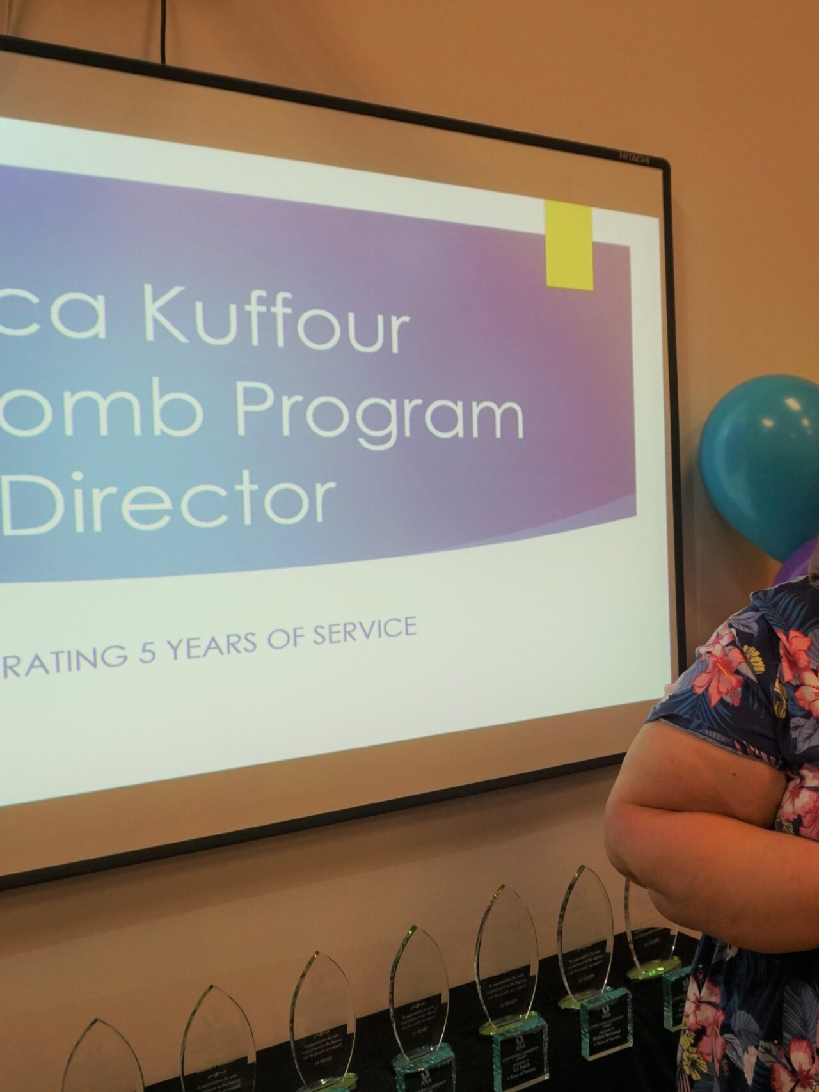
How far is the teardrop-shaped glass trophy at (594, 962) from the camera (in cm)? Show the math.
Endpoints: (578, 868), (617, 1051)
True size ≈ 35.6 cm
Size in the image = √((617 - 578)² + (1051 - 868)²) = 187 px
Focal length ≈ 940 px
Distance from the camera = focal length · true size / size in the image = 940 · 35.6 / 187 = 179.0 cm
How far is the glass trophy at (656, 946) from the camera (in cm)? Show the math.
Endpoints: (630, 881), (676, 1031)
True size ≈ 32.5 cm
Size in the image = √((676 - 630)² + (1031 - 881)²) = 157 px
Distance from the camera = focal length · true size / size in the image = 940 · 32.5 / 157 = 194.6 cm
